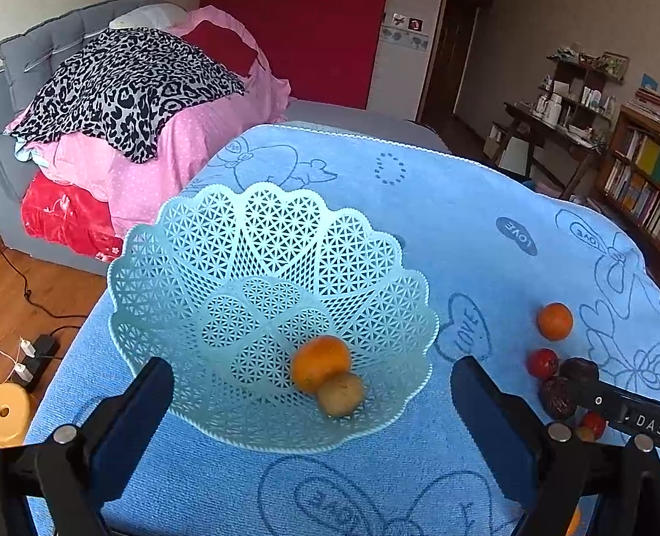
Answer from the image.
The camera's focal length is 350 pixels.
Measured from the camera, the pale teal lattice basket at pixel (178,278) is 0.242 m away.
Judging by eye, the brownish fruit at pixel (340,394) is 0.184 m from the camera.
From the viewpoint of this photo, pixel (199,372) is 0.204 m away.
Pixel (338,299) sits 0.285 m from the camera.
Of pixel (418,60) and pixel (185,138), the lower depth value goes to pixel (185,138).
Measured from the camera, pixel (494,281) is 0.352 m away.
